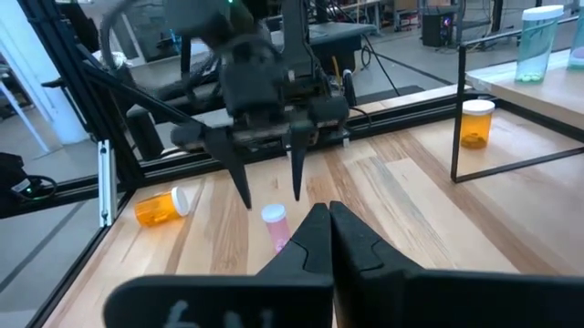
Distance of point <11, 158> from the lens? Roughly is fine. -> 550 millimeters
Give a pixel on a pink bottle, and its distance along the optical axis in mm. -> <275, 221>, 318 millimeters
